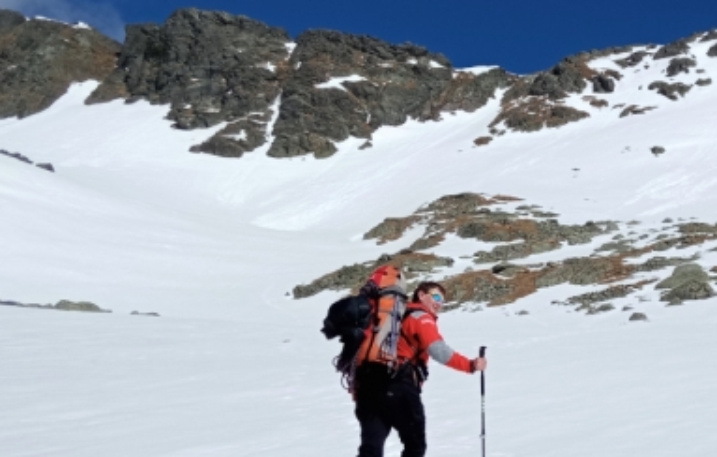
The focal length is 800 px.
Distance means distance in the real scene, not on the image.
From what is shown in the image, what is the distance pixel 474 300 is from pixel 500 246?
12941 mm

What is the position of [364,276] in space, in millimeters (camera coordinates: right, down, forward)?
(294, 2306, 38767)

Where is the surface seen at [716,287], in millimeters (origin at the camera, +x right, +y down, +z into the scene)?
(10859, 1785, 23852)

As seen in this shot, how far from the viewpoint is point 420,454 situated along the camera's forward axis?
6.05 m

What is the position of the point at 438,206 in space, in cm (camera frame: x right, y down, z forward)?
(626, -166, 6209)

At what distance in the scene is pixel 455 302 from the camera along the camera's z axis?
32.7m

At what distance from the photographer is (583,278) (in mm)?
30724

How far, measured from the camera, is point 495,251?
42995mm

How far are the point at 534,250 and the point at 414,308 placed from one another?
36.8 metres

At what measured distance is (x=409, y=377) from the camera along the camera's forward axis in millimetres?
5929

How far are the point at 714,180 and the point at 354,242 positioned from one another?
2803 cm

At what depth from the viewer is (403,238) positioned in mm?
53732

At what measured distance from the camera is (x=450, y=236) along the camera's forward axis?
162ft

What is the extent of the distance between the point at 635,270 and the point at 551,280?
3.28m

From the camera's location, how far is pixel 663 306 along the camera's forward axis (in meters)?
22.5

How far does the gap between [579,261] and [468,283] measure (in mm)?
4936

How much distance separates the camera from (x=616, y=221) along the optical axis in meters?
51.3
